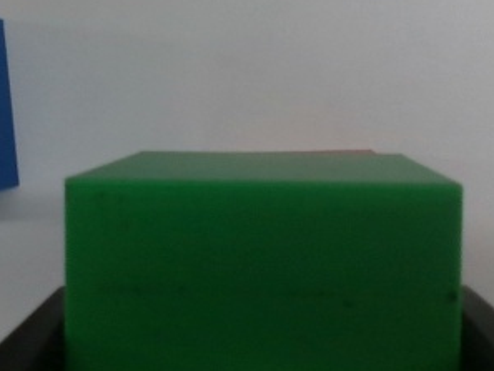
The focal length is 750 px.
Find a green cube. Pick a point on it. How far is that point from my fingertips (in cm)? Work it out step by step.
Where the fingertips would meet: pixel (271, 351), depth: about 11.9 cm
Green cube: pixel (263, 263), depth: about 9.8 cm
Ahead = object depth - fingertip depth = 9.8 - 11.9 = -2.1 cm
Right of the fingertips: about -0.2 cm
Down from the fingertips: about -1.7 cm
Straight-line distance = sqrt(ahead^2 + right^2 + down^2) = sqrt((-2.1)^2 + (-0.2)^2 + (-1.7)^2) = 2.7 cm
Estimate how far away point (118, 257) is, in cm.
9.8
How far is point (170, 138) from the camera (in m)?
0.214
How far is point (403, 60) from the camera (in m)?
0.212
